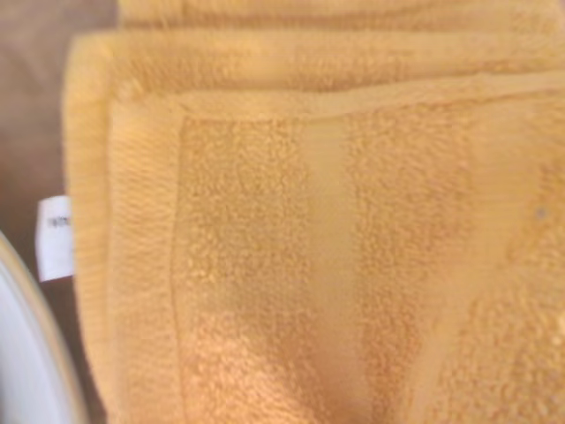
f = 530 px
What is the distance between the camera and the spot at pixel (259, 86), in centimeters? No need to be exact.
19

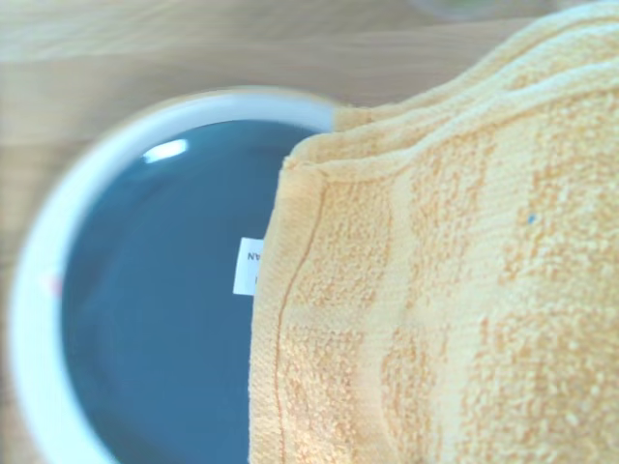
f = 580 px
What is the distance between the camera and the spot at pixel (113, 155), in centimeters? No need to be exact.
29

